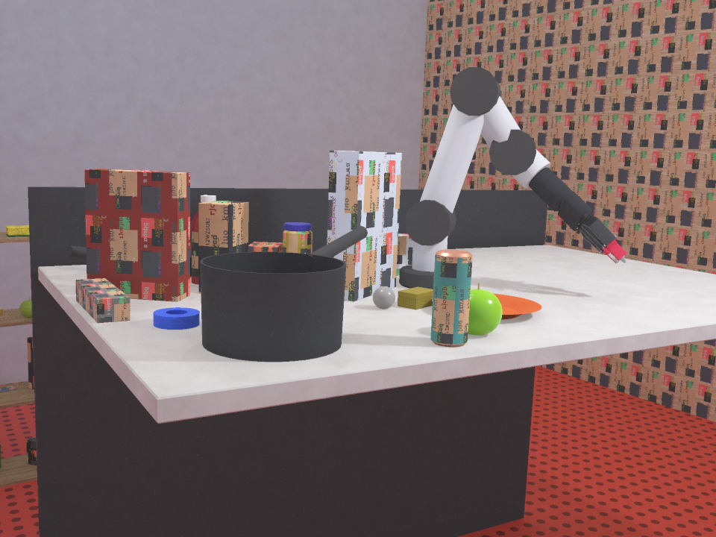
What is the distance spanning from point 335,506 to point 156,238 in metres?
1.147

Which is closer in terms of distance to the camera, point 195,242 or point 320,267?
point 320,267

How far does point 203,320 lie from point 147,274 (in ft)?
1.118

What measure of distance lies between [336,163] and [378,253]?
198 mm

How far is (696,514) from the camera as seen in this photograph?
2592 millimetres

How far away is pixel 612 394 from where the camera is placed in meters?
3.888

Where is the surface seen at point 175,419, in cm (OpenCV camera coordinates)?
(-20.0, 16.6, 81.8)

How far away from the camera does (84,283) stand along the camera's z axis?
124.1 centimetres

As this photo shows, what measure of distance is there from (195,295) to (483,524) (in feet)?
4.938

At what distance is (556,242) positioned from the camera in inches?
165.63

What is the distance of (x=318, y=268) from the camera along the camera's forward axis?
1.111m

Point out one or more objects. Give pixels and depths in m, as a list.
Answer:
- box (371, 207): 1.376 m
- ball (383, 297): 1.279 m

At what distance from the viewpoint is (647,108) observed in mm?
3706

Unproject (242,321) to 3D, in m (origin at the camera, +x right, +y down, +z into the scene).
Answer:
(-0.146, 0.067, 0.948)

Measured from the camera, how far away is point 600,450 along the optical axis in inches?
123.35

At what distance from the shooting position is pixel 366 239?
1.373m

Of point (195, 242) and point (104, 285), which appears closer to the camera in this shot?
point (104, 285)

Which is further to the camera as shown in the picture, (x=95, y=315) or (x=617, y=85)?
(x=617, y=85)
